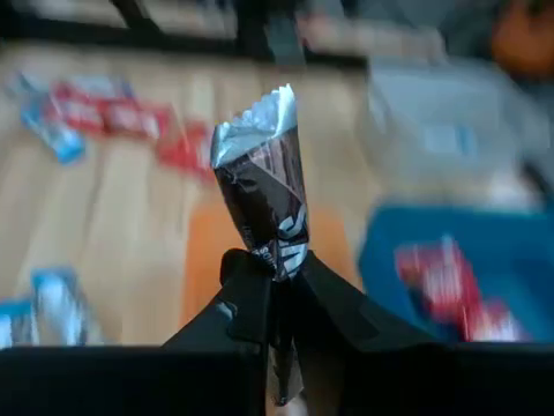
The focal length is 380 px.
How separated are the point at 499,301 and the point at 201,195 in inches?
12.35

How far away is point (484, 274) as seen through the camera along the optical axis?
0.40 m

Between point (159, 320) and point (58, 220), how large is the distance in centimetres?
14.1

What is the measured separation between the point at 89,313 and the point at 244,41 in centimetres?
45.6

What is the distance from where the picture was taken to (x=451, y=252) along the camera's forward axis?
0.39 m

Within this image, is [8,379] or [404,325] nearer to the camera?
[8,379]

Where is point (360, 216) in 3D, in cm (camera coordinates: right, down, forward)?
(9.1, 0.9, 41.9)

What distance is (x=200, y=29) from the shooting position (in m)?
0.59

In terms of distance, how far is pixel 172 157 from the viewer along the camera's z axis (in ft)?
1.36

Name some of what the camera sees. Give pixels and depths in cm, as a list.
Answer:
- dark brown-silver candy [261,190]: 8.6 cm

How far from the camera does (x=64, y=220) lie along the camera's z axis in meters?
0.34

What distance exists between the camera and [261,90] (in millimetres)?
550

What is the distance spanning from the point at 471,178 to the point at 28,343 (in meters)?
0.49

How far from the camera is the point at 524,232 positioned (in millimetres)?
397

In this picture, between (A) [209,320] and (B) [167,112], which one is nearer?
(A) [209,320]

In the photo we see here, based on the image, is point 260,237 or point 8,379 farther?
point 260,237

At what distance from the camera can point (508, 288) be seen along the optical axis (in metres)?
0.39

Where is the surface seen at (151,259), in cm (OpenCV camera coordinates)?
(-11.3, 4.6, 33.1)
